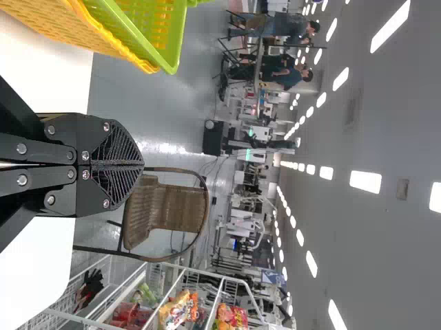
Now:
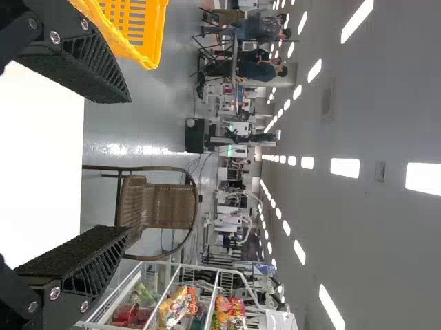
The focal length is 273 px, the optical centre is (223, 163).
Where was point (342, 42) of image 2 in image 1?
[372, 51]
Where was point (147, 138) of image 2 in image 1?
[164, 137]
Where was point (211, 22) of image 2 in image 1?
[237, 25]
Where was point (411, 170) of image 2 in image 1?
[436, 190]
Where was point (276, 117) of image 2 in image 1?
[298, 124]
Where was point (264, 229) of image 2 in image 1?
[278, 236]
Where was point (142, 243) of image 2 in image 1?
[151, 241]
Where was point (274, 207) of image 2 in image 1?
[289, 215]
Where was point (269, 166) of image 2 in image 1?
[287, 173]
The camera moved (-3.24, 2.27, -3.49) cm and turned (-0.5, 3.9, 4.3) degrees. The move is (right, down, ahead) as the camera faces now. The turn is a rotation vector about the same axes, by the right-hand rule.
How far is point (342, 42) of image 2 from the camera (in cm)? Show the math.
In image 1: (372, 51)
Lens distortion: small
Corrected for the turn = (372, 51) rotated by (0.5, -3.9, -4.3) degrees = (341, 42)
Parallax in x = 341 - 342 = -1 px, too small to triangulate
Depth: about 477.1 cm
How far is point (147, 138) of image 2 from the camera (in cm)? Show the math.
In image 1: (164, 137)
Lens distortion: small
Corrected for the turn = (164, 137) rotated by (0.5, -3.9, -4.3) degrees = (142, 139)
Parallax in x = 142 - 147 = -5 px, too small to triangulate
Depth: about 288.5 cm
